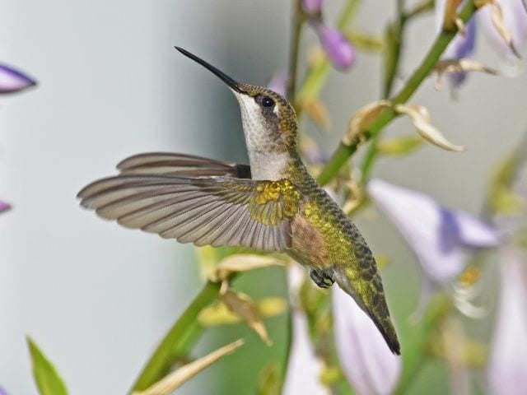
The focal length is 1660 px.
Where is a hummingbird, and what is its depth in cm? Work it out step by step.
Location: (248, 202)
Edges: (127, 158), (374, 259)
Size in the image = √((374 - 127)² + (259 - 158)²) = 267 px
Real size ≈ 5.8 cm
Distance = focal length · real size / size in the image = 1660 · 5.8 / 267 = 36.1 cm
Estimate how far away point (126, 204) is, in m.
0.32
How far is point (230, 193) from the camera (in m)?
0.36
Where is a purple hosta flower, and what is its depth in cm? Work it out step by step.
Location: (432, 234)
Edges: (373, 179), (464, 265)
Size in the image = √((464 - 373)² + (265 - 179)²) = 125 px
Real size ≈ 3.3 cm
Distance = focal length · real size / size in the image = 1660 · 3.3 / 125 = 43.8 cm
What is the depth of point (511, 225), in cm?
45.3
